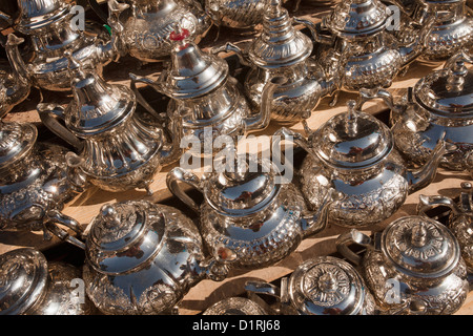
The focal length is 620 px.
**Question:** Check whether the ornate silver teapot at 358,166 measures more than 10 cm from side to side. Answer in JSON.
**Answer:** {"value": true}

**Question:** What width must the gripper clear to close on the teapot lid at 420,247, in centimeters? Answer in JSON.
**Answer:** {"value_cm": 10.8}

**Question:** What depth does the camera see the ornate silver teapot at 358,166 at, in centimeters? Answer in JSON.
**Answer:** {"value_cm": 86.1}

